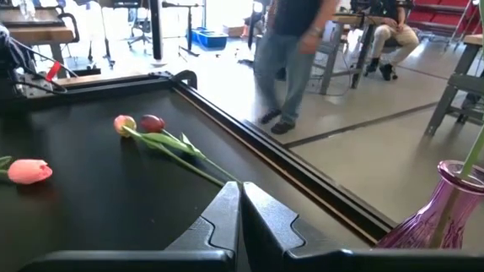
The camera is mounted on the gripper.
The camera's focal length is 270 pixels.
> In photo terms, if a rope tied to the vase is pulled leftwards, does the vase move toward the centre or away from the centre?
Toward the centre
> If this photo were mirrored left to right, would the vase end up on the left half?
Yes
